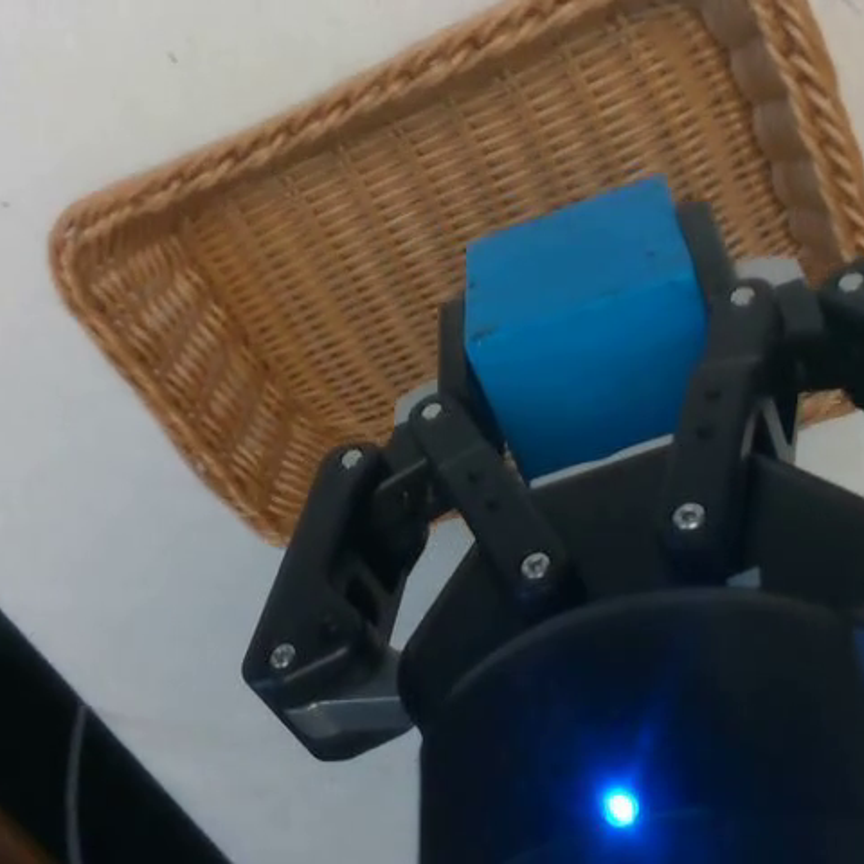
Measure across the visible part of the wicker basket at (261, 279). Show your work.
True size: about 29.4 cm
Edges: (139, 391), (829, 63)
Size in pixels = sqrt((829 - 139)^2 + (391 - 63)^2) = 764 px
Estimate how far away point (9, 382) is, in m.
0.560
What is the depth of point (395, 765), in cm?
69.4
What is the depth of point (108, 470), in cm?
58.5
